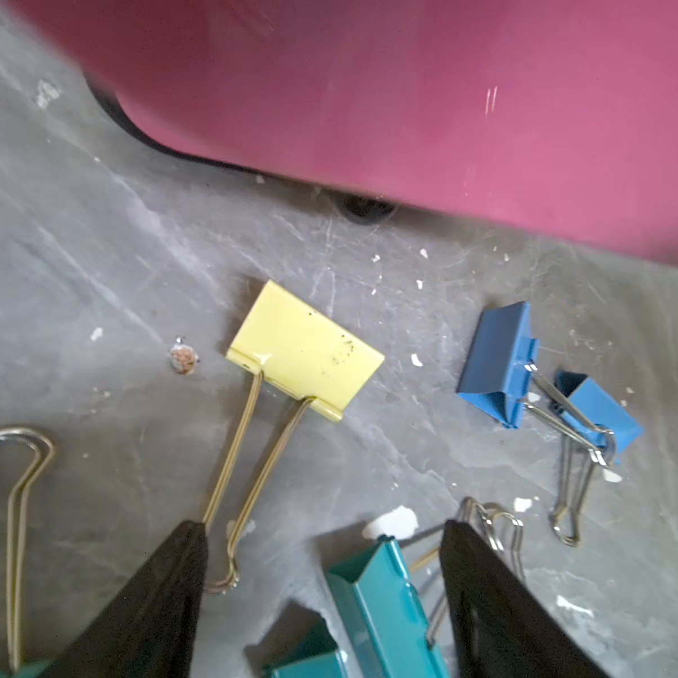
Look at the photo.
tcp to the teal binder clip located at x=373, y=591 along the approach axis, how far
1.6cm
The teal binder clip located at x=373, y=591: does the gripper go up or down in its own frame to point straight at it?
Down
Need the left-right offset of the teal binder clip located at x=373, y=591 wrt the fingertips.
Right by 2.0cm
